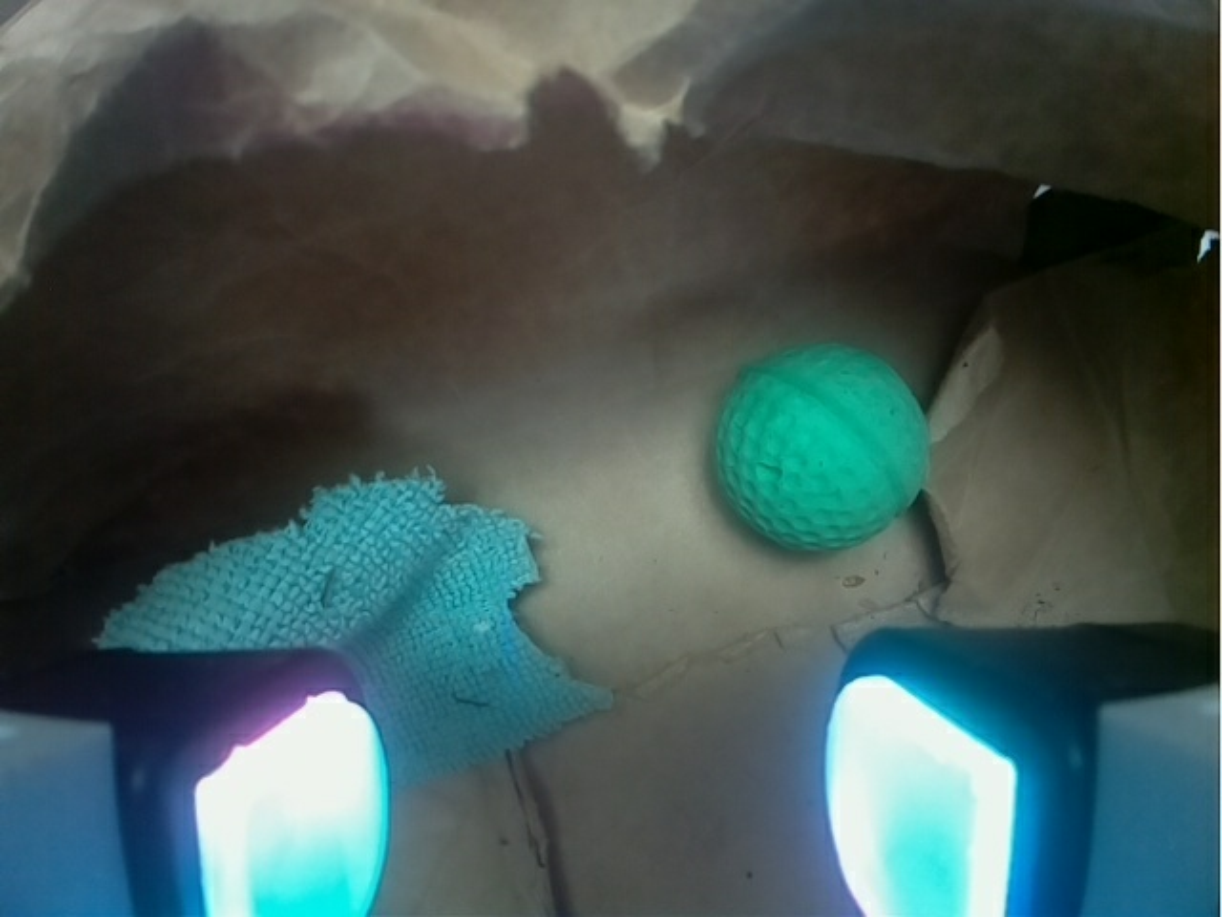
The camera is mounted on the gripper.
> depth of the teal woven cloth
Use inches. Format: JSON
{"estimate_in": 4.6}
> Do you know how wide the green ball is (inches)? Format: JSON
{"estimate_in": 1.5}
